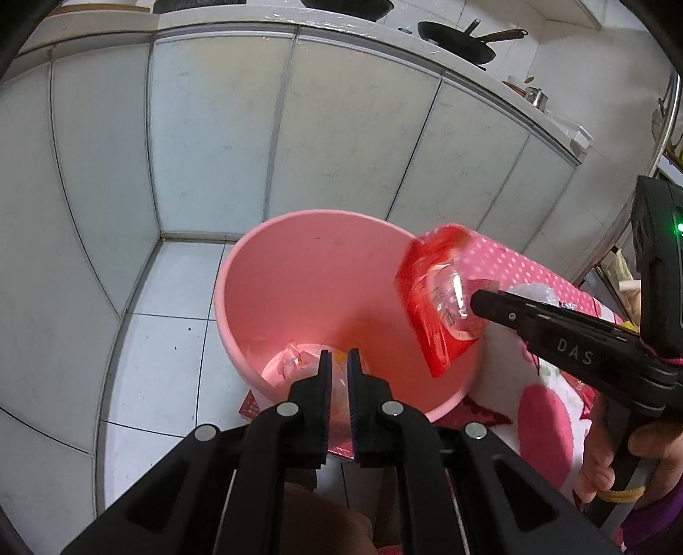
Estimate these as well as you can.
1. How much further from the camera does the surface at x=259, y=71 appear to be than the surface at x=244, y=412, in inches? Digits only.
6.5
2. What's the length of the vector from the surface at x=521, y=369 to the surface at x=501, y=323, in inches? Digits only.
4.3
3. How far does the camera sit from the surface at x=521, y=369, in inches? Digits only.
7.7
